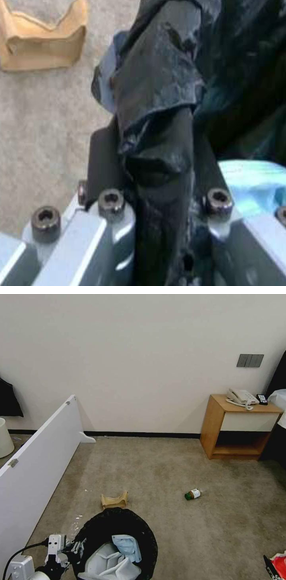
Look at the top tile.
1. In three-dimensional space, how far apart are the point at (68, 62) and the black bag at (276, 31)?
approximately 44.8 centimetres
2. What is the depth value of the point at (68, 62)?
approximately 56.2 centimetres
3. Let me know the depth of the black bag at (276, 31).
approximately 16.6 centimetres
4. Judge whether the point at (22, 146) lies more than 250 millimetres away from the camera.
yes
